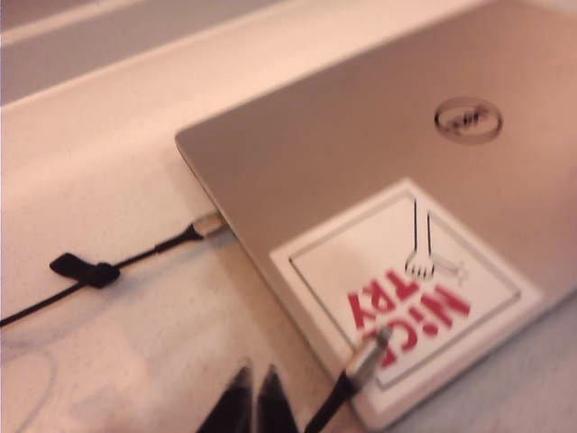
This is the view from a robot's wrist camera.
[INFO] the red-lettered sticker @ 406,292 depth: 0.19 meters
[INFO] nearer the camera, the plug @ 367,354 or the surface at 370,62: the plug @ 367,354
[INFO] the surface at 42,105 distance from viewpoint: 0.37 meters
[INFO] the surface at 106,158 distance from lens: 0.31 meters
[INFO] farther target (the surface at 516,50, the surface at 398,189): the surface at 516,50
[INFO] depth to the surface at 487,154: 0.24 meters
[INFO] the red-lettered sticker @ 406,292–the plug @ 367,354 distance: 0.04 meters
